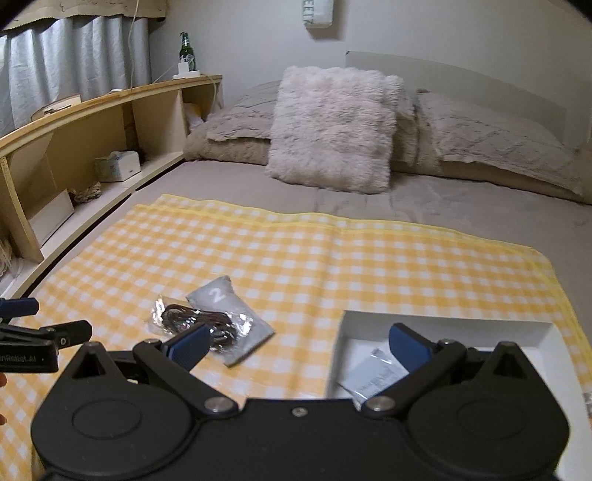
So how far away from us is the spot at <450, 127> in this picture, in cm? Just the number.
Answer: 74.2
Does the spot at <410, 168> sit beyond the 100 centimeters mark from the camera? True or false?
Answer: False
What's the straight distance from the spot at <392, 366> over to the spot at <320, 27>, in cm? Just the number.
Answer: 118.8
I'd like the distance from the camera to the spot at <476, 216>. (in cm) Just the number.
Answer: 60.0
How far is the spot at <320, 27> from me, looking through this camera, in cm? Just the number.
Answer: 83.1
